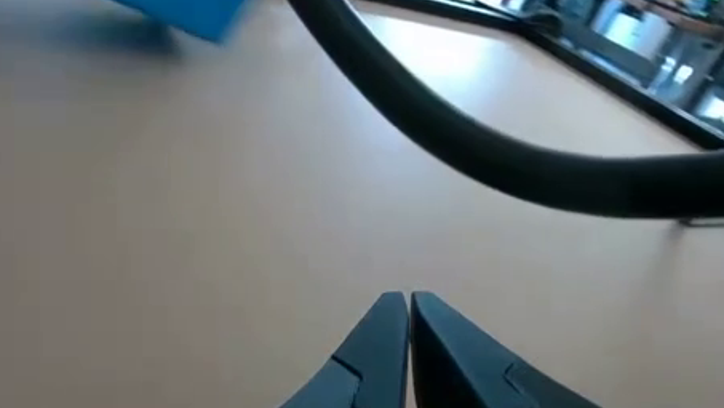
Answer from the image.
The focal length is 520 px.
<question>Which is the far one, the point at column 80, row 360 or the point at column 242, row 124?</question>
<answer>the point at column 242, row 124</answer>
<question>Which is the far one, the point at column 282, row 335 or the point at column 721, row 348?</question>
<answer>the point at column 721, row 348</answer>
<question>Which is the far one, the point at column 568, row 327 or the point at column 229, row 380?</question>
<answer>the point at column 568, row 327</answer>
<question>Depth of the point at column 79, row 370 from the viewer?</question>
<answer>around 135 millimetres</answer>
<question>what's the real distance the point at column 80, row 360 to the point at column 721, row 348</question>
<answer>around 257 millimetres</answer>
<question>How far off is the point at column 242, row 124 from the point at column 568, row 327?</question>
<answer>around 187 millimetres</answer>
